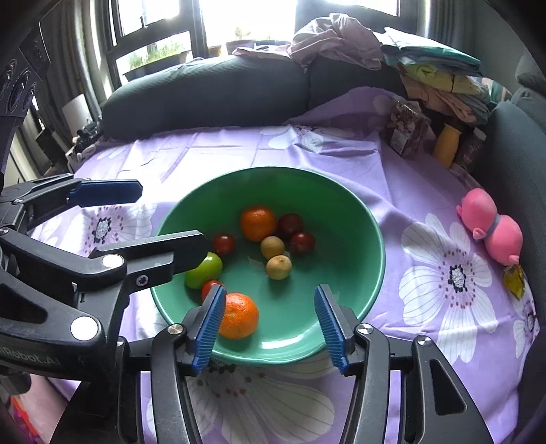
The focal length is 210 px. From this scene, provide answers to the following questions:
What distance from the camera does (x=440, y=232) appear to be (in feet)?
0.88

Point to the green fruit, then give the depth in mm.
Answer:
[208, 269], 209 mm

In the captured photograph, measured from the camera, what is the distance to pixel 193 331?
0.248 ft

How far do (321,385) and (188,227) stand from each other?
20.8 cm

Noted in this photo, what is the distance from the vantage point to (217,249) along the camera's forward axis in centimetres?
23.4

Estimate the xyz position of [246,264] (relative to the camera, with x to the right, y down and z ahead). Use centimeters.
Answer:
(-2.8, 3.5, 23.8)

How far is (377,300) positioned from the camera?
0.673ft

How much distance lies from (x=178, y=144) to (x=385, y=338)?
21.20 inches

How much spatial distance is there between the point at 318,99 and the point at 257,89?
0.543 ft

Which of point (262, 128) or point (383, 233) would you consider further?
point (262, 128)

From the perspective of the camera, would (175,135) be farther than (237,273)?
Yes

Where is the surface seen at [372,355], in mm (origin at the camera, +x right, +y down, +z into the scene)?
(37, 44, 61)

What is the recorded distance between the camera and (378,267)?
0.467 feet

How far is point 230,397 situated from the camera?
0.14 m

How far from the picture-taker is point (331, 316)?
3.49 inches

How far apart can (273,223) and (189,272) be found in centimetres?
10.7

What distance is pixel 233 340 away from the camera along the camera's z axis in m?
0.18

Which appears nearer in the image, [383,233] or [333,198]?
[333,198]
